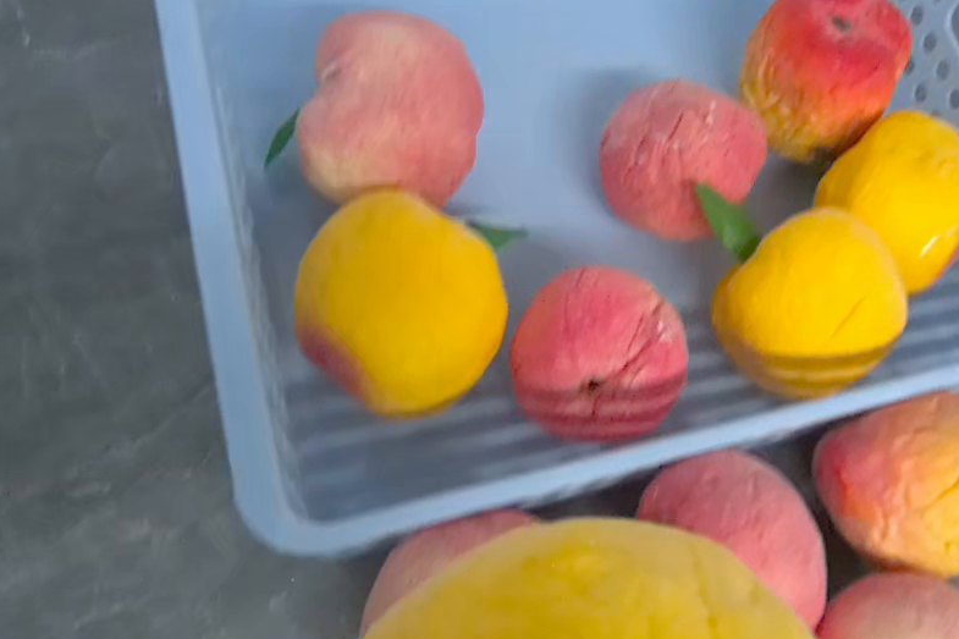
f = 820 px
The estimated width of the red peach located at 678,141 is 0.06 metres.
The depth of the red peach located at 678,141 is 0.31 metres.
